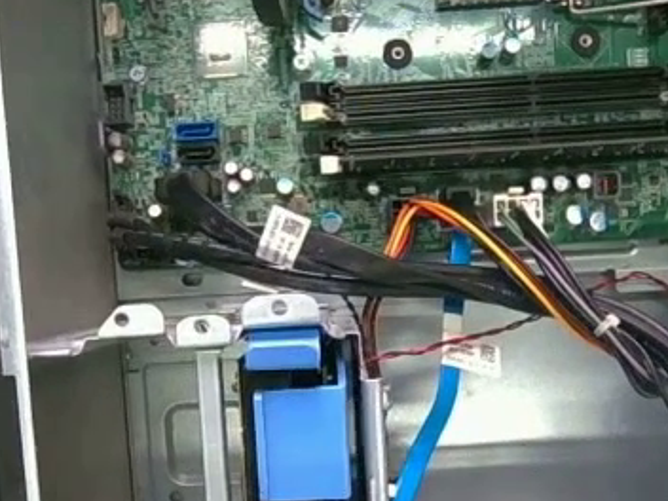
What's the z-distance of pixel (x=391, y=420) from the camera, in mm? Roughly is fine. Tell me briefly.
It's about 327 mm away.
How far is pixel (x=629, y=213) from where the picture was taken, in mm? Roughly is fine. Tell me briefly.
Depth: 312 mm.
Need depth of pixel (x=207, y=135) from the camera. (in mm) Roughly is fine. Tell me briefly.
That's 308 mm.
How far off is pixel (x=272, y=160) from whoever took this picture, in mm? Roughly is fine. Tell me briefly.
Somewhere near 312 mm.
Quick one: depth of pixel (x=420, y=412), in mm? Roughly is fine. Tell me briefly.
Maybe 327 mm.
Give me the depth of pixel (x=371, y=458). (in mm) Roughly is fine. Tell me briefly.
Roughly 179 mm from the viewpoint.
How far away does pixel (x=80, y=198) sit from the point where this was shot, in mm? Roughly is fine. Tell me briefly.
Its depth is about 270 mm.
